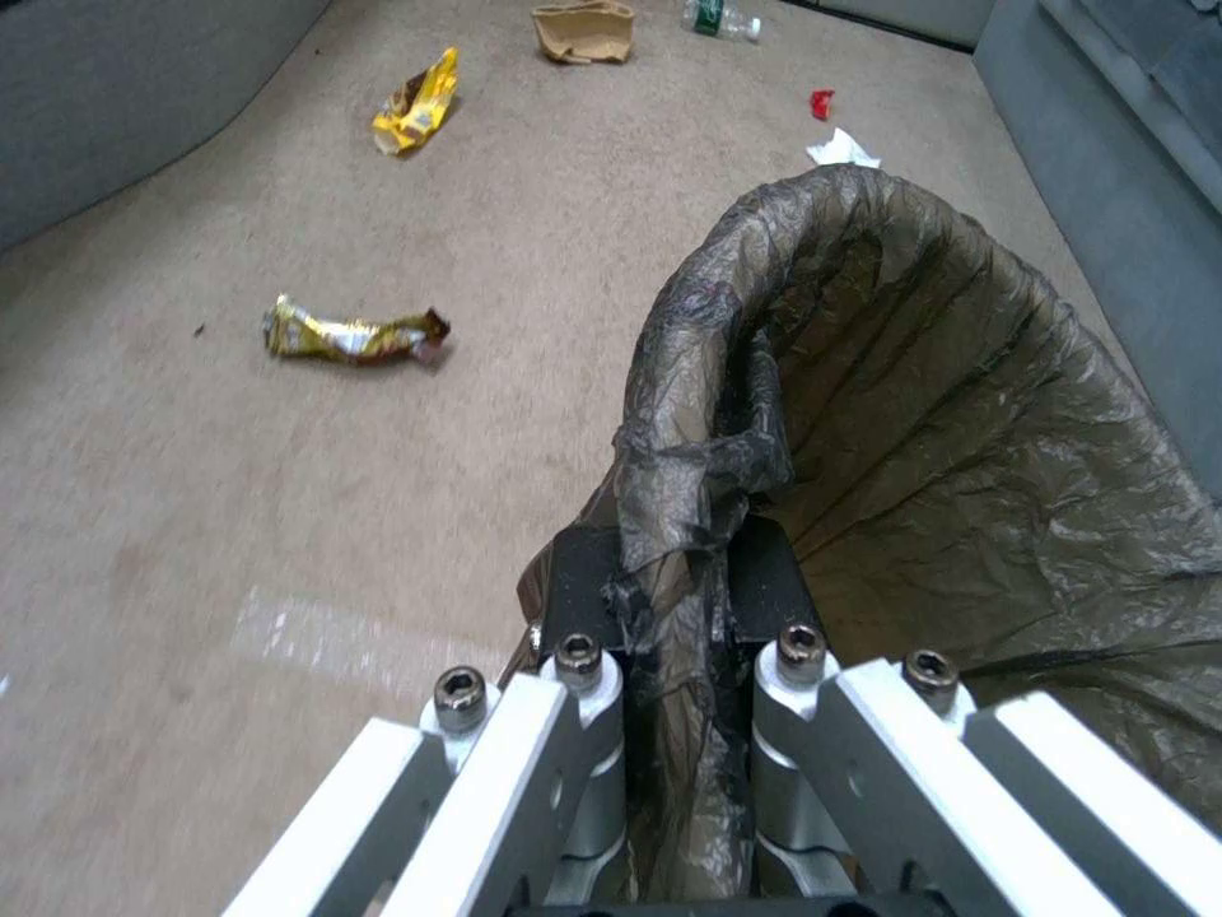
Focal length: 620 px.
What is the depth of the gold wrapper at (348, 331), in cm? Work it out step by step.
Actual span ≈ 17.7 cm
Edges: (263, 322), (441, 341)
Span in pixels = sqrt((441 - 263)^2 + (341 - 322)^2) = 179 px
Distance from the camera = focal length * actual span / span in pixels = 620 * 17.7 / 179 = 61.3 cm
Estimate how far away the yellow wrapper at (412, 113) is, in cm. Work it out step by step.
Actual span ≈ 16.1 cm
Edges: (379, 147), (456, 70)
Span in pixels = sqrt((456 - 379)^2 + (147 - 70)^2) = 109 px
Distance from the camera = focal length * actual span / span in pixels = 620 * 16.1 / 109 = 91.6 cm
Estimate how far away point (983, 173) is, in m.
1.17
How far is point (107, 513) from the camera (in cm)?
52.3
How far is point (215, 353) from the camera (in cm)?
63.5
